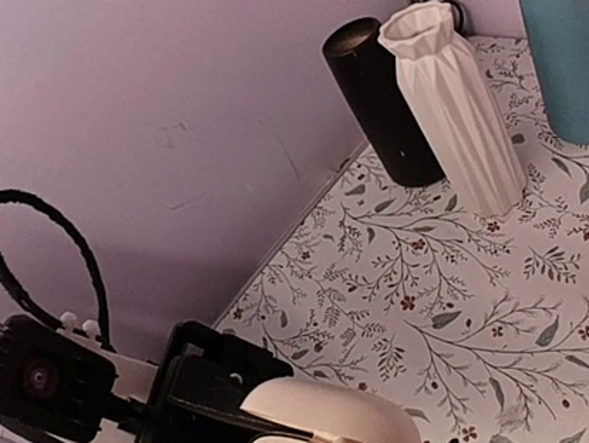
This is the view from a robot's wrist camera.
What's the actual width across the ribbed white vase at 444,90? Report lengths in centimetres. Digits only.
7
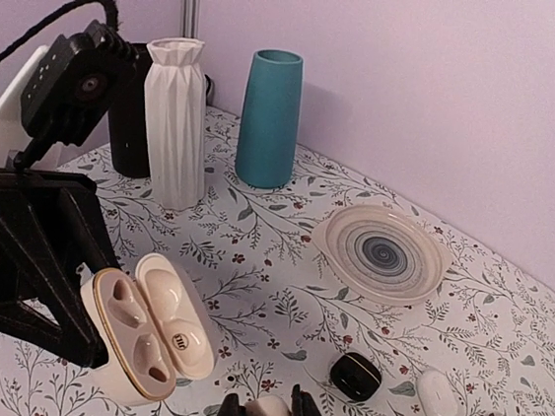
What's the actual width across the teal vase at 266,147? Report lengths in centimetres. Digits only.
9
